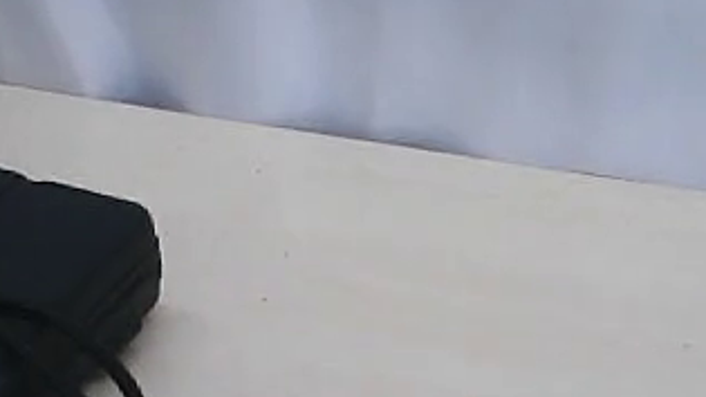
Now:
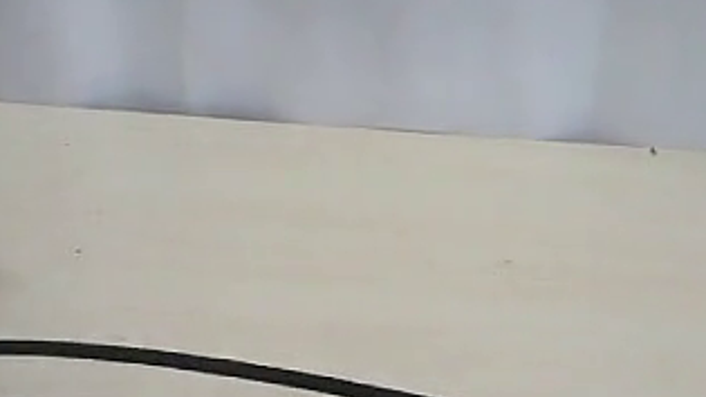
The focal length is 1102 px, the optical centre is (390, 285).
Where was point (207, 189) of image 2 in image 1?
[389, 232]
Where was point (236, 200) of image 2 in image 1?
[417, 248]
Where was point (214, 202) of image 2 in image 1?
[395, 249]
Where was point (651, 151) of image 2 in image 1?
out of view
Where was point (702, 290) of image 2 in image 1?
out of view
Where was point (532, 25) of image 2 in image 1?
out of view
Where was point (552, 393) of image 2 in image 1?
out of view
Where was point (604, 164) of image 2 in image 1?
out of view
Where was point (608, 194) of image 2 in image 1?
out of view
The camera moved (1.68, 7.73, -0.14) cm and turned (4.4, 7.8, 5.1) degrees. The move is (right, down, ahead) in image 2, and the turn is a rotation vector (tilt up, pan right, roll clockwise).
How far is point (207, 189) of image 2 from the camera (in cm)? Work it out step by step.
In image 1: (389, 232)
Lens distortion: small
Without the rotation = (389, 232) rotated by (-4.4, -7.8, -5.1) degrees = (237, 324)
Parallax in y = 324 − 189 = 135 px
Pixels from centre = 324 − 285 = 39 px
Depth = (focal length × move down − pixels from centre × move ahead) ÷ parallax = (1102 × 7.73 − 39 × (-0.14)) ÷ 135 = (8518.46 − (-5.46)) ÷ 135 = 8523.92 ÷ 135 = 63.1 cm
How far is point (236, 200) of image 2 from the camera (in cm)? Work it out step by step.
In image 1: (417, 248)
Lens distortion: small
Without the rotation = (417, 248) rotated by (-4.4, -7.8, -5.1) degrees = (267, 337)
Parallax in y = 337 − 200 = 137 px
Pixels from centre = 337 − 285 = 52 px
Depth = (focal length × move down − pixels from centre × move ahead) ÷ parallax = (1102 × 7.73 − 52 × (-0.14)) ÷ 137 = (8518.46 − (-7.28)) ÷ 137 = 8525.74 ÷ 137 = 62.2 cm
